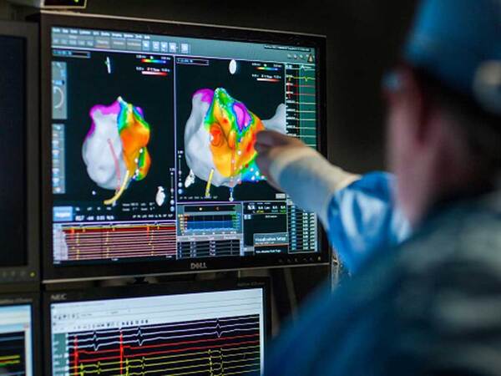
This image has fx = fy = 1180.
Could you estimate how far the computer monitor at pixel <171, 145> is from the camera, in meters? Number only.
1.9
In the real world, how wide is the computer monitor at pixel <171, 145>, in meters? Number only.
0.5
